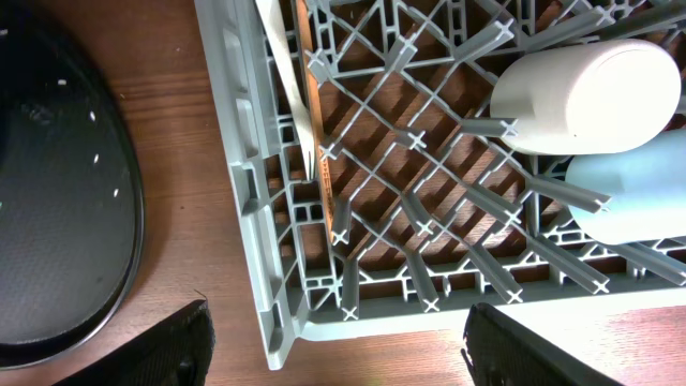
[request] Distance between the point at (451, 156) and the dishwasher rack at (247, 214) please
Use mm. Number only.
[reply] 179
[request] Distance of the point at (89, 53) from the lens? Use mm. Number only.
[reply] 294
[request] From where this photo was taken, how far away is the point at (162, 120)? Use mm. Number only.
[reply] 303
